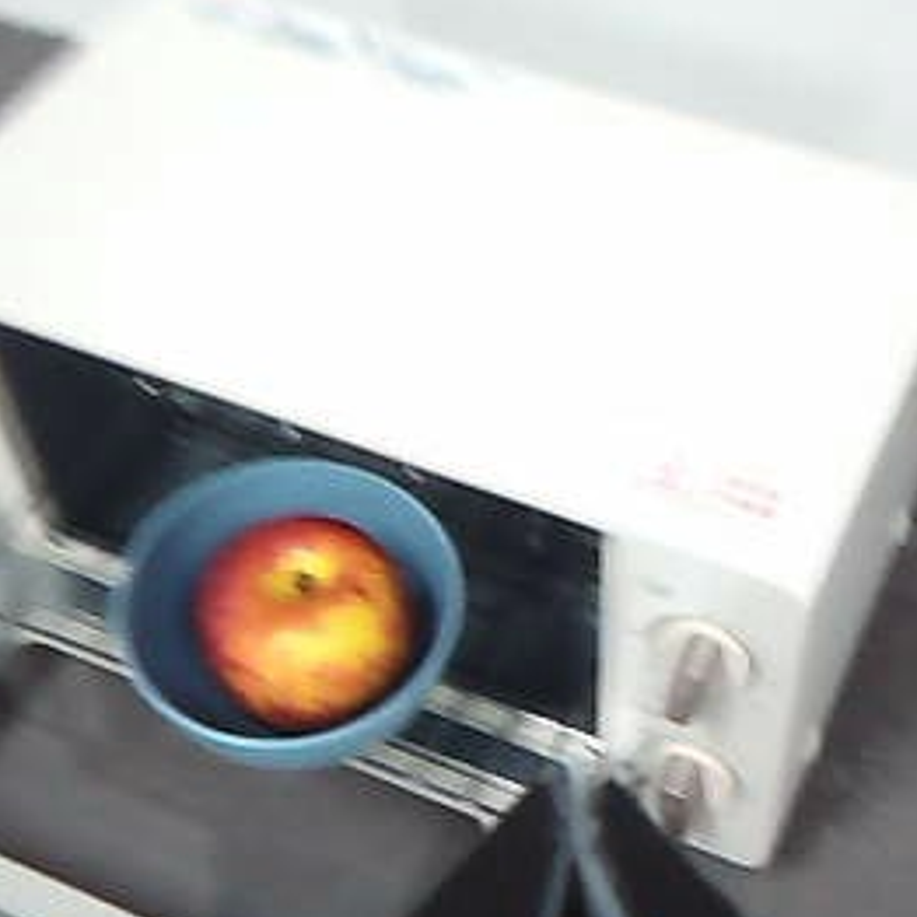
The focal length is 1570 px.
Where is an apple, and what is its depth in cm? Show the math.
Location: (299, 603)
Endpoints: (230, 544), (381, 695)
Size in the image = sqrt((381 - 230)^2 + (695 - 544)^2) = 214 px
Actual size: about 7.8 cm
Depth = focal length * actual size / size in the image = 1570 * 7.8 / 214 = 57.2 cm
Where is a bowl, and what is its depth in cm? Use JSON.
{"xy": [183, 533], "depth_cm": 57.1}
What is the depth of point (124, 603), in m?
0.549
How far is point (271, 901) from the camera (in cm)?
62.5
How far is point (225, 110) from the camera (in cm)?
61.6
